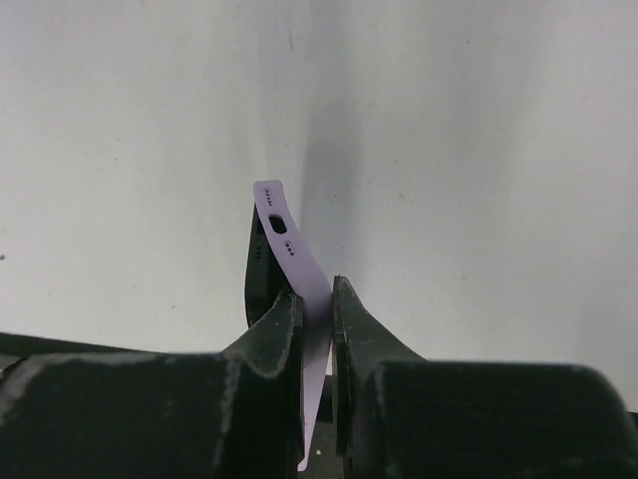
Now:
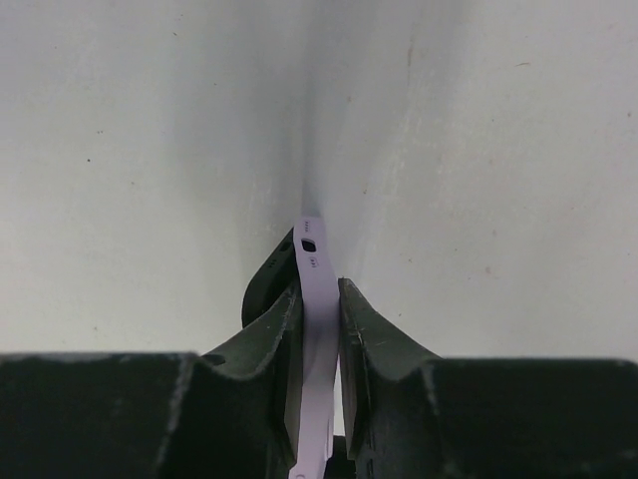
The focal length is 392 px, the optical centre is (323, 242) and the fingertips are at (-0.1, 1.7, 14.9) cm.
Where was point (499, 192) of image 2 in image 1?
[387, 127]
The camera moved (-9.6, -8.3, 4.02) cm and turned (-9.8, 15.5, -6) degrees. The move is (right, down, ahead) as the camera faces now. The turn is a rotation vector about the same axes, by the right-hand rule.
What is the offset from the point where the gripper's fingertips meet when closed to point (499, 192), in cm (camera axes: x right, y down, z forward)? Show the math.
In image 1: (387, 127)
Lens distortion: small
Corrected for the turn = (387, 127) rotated by (9.8, -15.5, 6) degrees = (297, 53)
Disparity in x = 297 - 499 = -202 px
Pixels from centre = 297 - 323 = -26 px
Depth = (focal length * move right - pixels from centre * move ahead) / disparity = (392 * (-9.6) - (-26) * 4.02) / (-202) = (-3763.2 - (-104.52)) / (-202) = -3658.68 / (-202) = 18.1 cm
Right of the camera = (x - centre x) * depth / focal length = (499 - 323) * 18.1 / 392 = 8.1 cm
Down from the camera = (y - centre y) * depth / focal length = (192 - 242) * 18.1 / 392 = -2.3 cm
Offset = (right, down, depth) - fingertips = (8.1, -2.3, 18.1) - (-0.1, 1.7, 14.9) = (8.2, -4.0, 3.2) cm
Is that point where the fingertips would close? no
